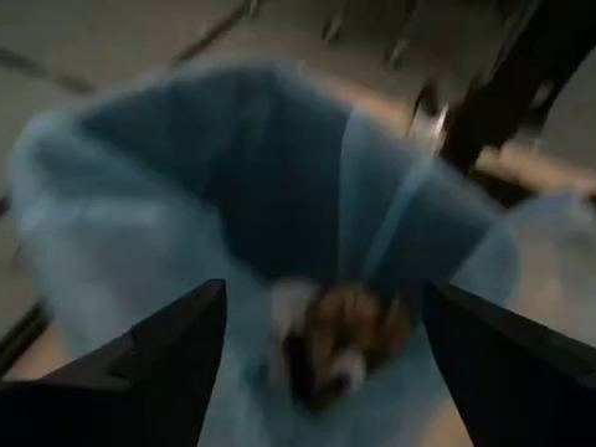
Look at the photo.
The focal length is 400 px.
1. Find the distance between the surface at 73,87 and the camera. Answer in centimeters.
About 203.3 cm
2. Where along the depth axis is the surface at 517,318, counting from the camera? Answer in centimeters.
About 8.2 cm
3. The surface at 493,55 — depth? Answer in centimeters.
About 297.5 cm
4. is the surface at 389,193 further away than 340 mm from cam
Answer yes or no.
No
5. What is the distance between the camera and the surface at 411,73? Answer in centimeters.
About 264.2 cm
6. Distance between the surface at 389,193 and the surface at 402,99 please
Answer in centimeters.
About 238.2 cm
